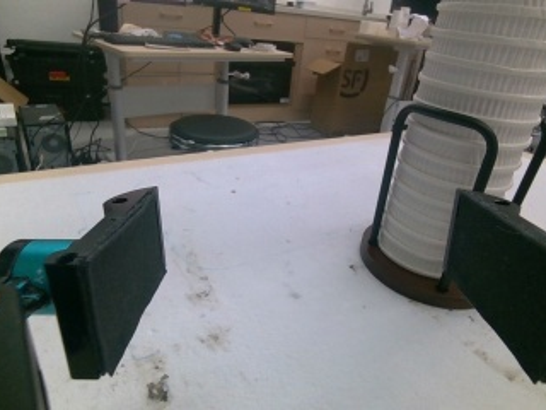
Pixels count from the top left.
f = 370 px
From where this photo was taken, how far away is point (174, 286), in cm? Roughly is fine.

25cm, roughly.

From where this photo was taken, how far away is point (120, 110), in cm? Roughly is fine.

170cm, roughly.

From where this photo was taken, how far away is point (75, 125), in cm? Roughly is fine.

240cm, roughly.

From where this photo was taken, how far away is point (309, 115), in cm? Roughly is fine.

310cm, roughly.

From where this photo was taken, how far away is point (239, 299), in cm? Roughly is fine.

25cm, roughly.

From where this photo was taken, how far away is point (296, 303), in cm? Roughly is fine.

25cm, roughly.

